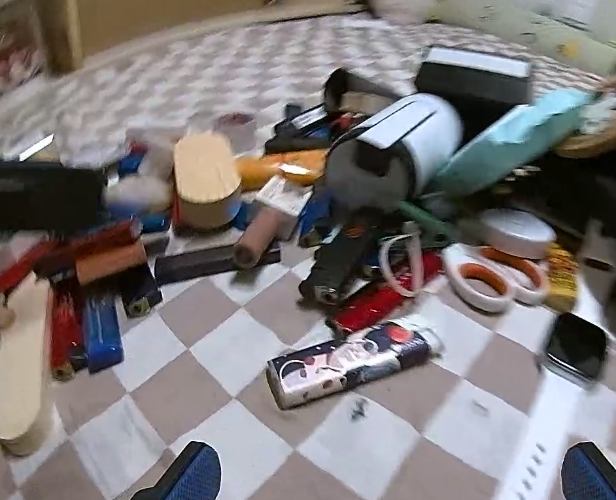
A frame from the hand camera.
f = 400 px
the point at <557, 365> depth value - 16.3cm
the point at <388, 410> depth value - 15.8cm
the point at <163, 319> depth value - 21.1cm
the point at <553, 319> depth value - 18.5cm
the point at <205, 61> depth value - 59.8cm
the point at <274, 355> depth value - 18.7cm
